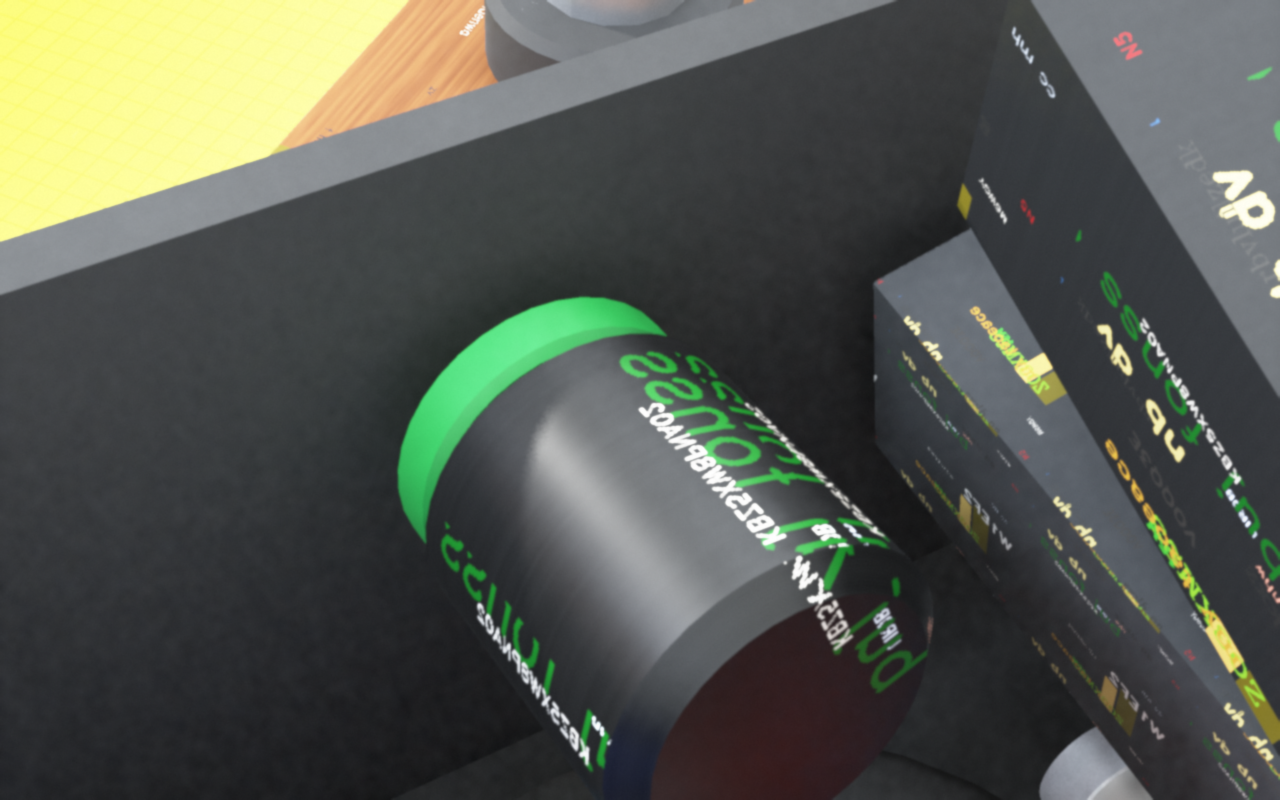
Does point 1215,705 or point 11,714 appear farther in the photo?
point 11,714

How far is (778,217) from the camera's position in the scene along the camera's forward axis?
0.44m

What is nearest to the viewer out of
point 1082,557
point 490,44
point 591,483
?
point 591,483

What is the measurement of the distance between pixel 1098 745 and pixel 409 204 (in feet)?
0.73

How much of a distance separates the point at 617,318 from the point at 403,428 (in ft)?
0.20

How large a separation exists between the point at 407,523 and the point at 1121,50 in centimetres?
20.3

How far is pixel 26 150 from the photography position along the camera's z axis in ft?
6.72

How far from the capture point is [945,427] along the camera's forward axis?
0.44 m

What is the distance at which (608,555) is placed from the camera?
0.34 metres

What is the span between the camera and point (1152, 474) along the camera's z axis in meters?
0.36

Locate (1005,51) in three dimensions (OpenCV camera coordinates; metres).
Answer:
(0.063, -0.060, 0.339)

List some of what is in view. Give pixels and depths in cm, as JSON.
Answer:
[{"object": "jar", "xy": [660, 563], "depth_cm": 33.3}]

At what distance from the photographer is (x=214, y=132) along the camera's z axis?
2.08 meters

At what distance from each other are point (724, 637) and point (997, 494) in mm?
128

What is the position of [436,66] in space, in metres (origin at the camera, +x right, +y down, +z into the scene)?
(-0.077, -0.126, 0.740)

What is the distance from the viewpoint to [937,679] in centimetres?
55.7

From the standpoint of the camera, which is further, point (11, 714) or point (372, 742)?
point (372, 742)

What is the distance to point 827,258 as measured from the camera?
18.08 inches
